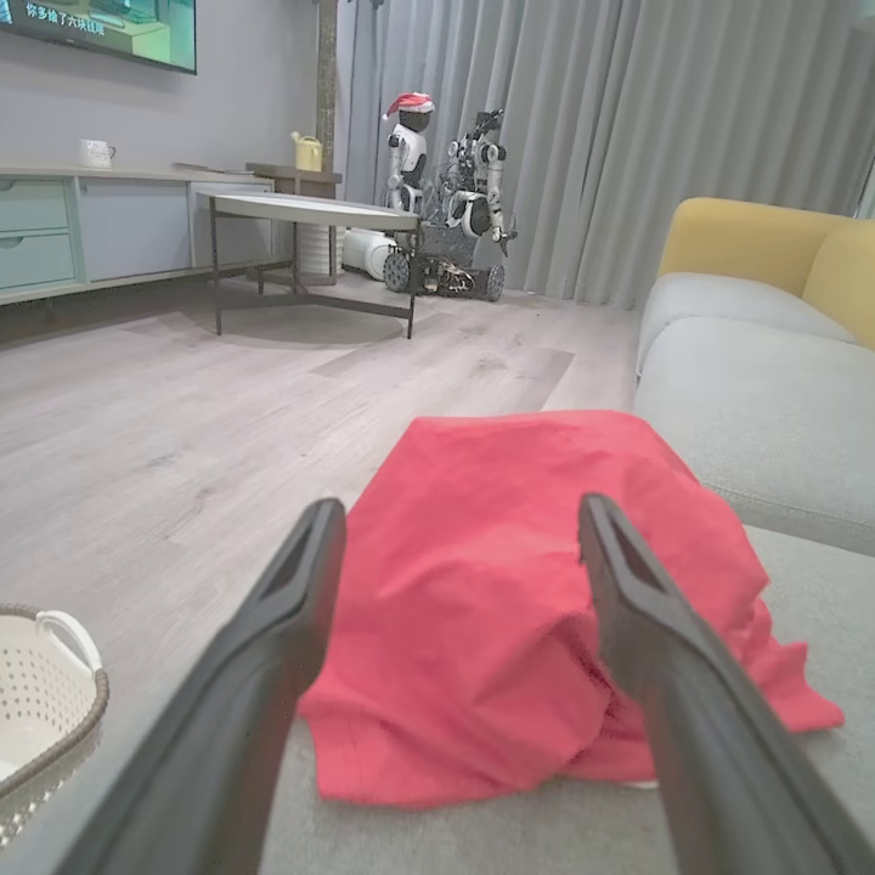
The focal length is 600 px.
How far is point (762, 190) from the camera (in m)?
3.206
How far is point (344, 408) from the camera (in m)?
1.612
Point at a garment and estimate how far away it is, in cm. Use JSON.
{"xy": [464, 706], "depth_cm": 23.6}
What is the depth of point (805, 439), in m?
0.727
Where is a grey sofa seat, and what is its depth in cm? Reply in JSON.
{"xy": [848, 459], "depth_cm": 68.2}
